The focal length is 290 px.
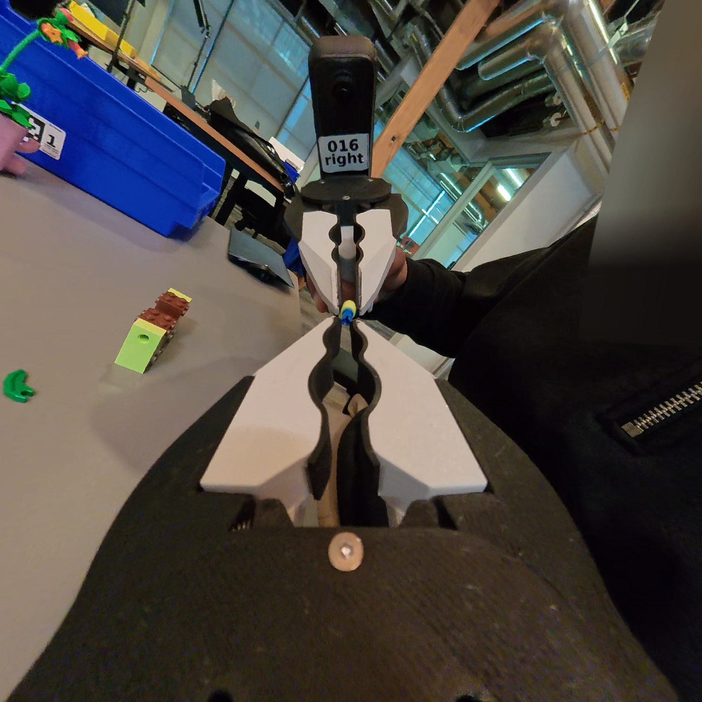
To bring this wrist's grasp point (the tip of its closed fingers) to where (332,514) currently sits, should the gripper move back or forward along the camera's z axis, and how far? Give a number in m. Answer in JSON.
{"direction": "forward", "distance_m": 0.050}

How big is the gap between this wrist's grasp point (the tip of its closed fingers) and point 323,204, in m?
0.122

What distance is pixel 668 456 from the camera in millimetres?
150

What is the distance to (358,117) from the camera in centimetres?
21.3

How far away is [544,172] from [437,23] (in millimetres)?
1932

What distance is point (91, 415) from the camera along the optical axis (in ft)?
0.488

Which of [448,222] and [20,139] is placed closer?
[20,139]

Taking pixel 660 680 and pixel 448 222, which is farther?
pixel 448 222

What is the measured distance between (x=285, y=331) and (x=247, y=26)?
7.065m

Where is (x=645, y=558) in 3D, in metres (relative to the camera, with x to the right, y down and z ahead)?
(0.136, 0.096, 0.137)

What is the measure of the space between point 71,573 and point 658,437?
26.8cm

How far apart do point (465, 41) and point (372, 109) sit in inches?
121.53

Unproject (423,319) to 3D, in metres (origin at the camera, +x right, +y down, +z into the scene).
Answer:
(0.090, -0.039, 0.366)

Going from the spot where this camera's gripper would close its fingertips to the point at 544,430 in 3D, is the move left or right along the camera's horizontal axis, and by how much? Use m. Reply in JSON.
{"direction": "right", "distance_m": 0.132}

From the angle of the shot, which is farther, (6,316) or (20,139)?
(20,139)

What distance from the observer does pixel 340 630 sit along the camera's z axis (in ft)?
0.137

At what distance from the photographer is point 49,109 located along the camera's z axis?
0.280 metres

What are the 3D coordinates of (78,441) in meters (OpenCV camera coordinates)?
(-0.126, 0.042, 0.136)

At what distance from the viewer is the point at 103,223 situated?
0.298 metres

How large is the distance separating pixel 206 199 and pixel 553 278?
0.455m

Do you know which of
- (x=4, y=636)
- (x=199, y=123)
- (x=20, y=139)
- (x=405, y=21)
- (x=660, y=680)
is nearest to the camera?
(x=660, y=680)

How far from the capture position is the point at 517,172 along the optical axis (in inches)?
137.21

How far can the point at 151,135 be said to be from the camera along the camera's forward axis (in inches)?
11.89

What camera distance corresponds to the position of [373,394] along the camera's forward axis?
10.0 centimetres

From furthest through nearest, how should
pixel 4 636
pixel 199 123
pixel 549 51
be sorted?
pixel 549 51 → pixel 199 123 → pixel 4 636

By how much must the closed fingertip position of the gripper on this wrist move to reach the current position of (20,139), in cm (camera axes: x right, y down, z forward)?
(-27.3, -16.1, 9.1)

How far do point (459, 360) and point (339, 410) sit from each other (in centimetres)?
15.4
